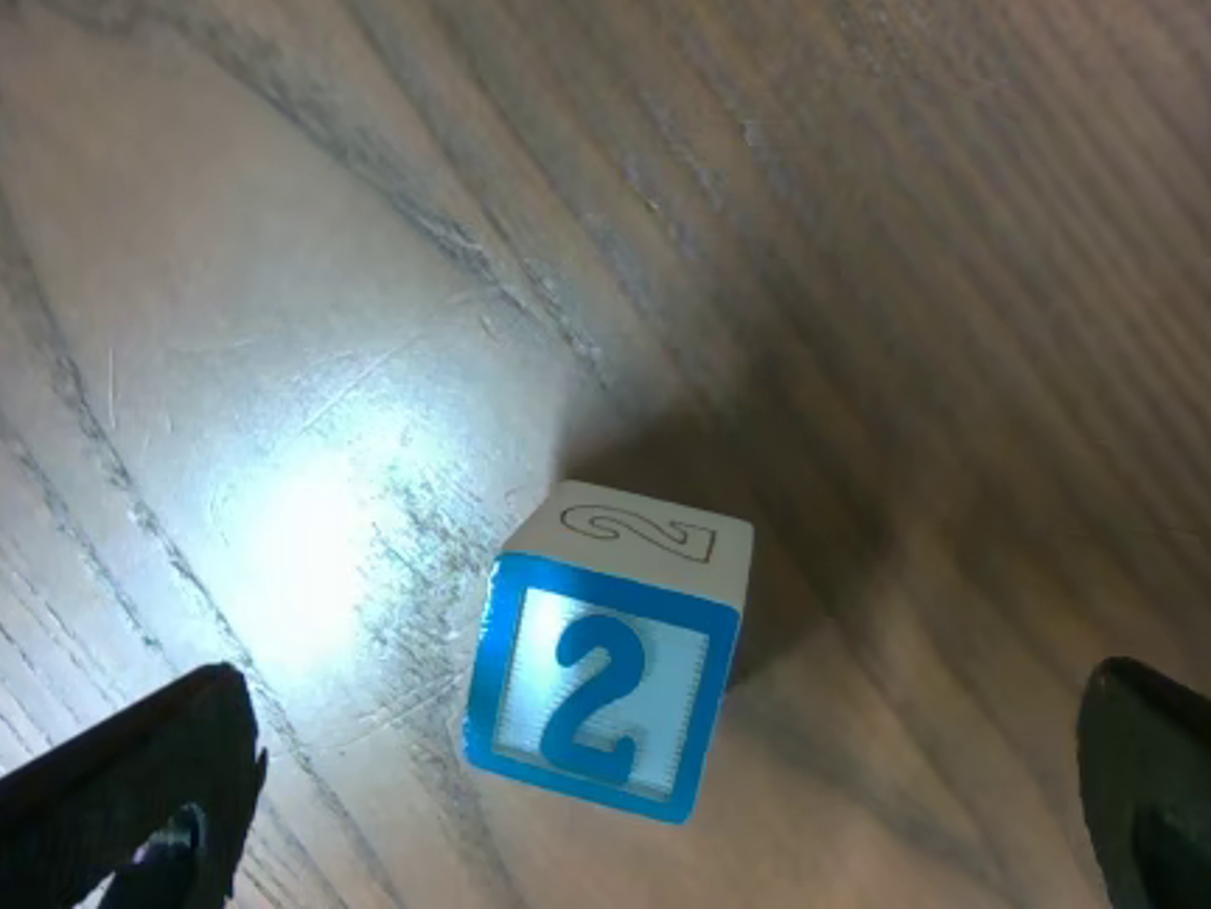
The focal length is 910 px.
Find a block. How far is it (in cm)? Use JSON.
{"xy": [620, 570], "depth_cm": 10.4}
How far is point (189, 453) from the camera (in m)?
0.143
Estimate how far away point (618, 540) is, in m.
0.114
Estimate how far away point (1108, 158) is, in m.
0.116
